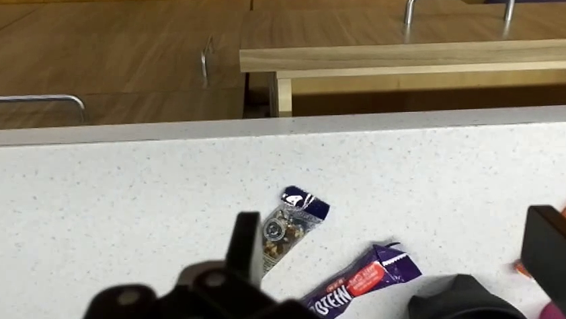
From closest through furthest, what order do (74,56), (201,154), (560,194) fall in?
(201,154)
(560,194)
(74,56)

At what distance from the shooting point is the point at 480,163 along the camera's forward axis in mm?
426

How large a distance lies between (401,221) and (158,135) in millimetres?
231

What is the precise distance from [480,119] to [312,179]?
15.4 centimetres

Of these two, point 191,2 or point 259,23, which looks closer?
point 259,23

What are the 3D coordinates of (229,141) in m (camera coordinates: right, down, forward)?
(-0.044, -0.014, 0.406)

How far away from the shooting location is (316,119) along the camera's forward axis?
1.420 feet

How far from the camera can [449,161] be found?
0.424 metres

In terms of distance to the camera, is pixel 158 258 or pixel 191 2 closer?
pixel 158 258

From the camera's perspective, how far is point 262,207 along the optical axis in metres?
0.438

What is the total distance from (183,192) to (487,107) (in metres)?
0.366

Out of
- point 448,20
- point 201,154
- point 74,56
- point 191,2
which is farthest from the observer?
point 191,2

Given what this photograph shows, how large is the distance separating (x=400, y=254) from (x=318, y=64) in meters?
0.187

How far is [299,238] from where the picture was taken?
1.439 feet

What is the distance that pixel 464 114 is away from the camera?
431mm

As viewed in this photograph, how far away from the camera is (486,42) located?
42.5 cm

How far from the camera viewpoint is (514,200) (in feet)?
1.467

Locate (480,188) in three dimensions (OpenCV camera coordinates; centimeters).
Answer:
(18.0, 2.7, 43.9)

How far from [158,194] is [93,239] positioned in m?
0.078

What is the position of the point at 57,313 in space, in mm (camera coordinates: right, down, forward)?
(-221, 151, 486)

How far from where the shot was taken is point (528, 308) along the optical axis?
51.5 centimetres

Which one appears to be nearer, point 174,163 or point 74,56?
point 174,163

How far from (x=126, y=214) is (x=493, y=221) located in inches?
13.31
